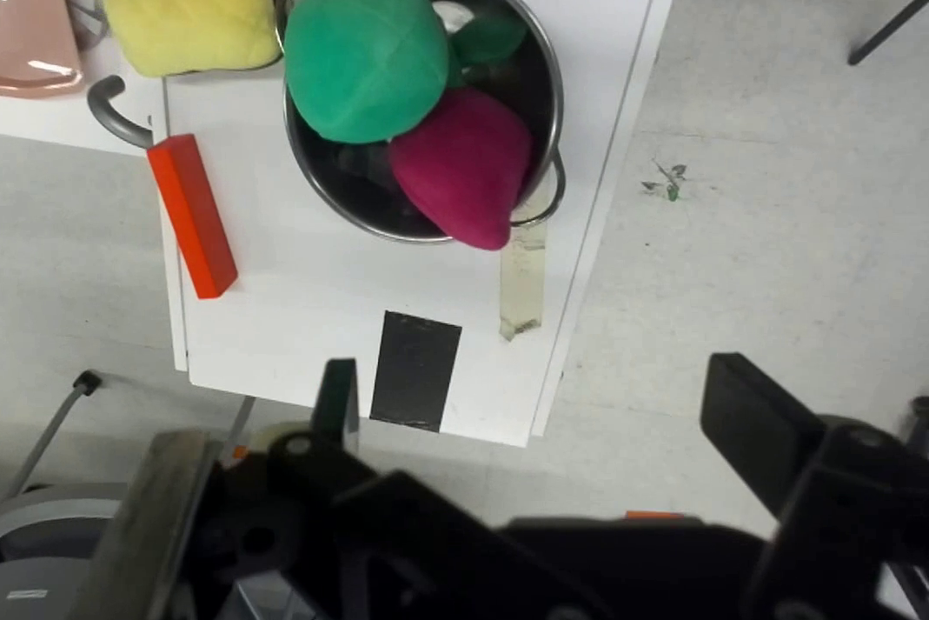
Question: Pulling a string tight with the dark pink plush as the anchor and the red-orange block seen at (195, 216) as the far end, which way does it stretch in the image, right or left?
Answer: Left.

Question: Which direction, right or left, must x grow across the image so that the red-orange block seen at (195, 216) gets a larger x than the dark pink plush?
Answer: Left.

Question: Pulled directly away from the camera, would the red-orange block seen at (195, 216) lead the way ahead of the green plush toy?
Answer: Yes.

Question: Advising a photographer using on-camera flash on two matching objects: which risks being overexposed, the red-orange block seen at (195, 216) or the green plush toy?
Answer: The green plush toy.

